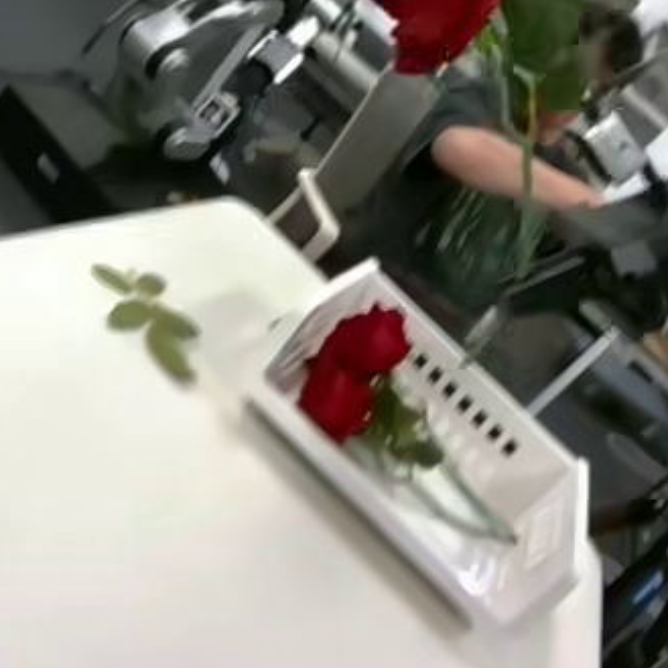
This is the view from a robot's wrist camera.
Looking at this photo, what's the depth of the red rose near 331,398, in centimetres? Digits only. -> 76.7
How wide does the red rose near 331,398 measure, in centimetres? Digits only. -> 7.2
